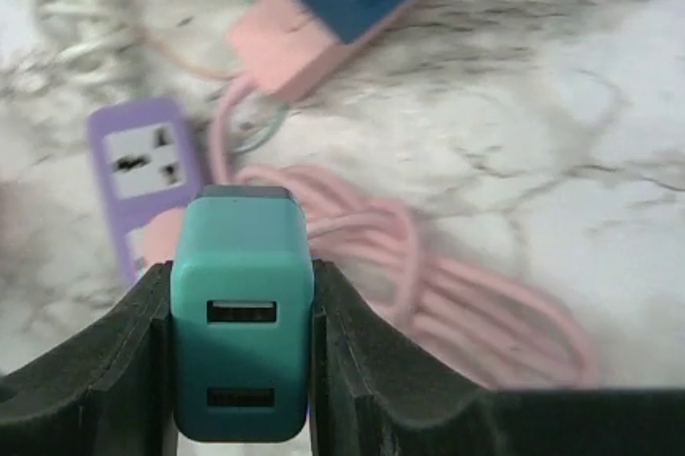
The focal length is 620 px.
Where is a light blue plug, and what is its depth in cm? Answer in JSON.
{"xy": [243, 283], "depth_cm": 10.9}
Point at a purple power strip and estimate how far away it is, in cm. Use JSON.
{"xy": [149, 169], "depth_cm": 30.6}
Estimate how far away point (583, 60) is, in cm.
25.9
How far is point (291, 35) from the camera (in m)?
0.286
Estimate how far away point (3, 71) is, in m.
0.421
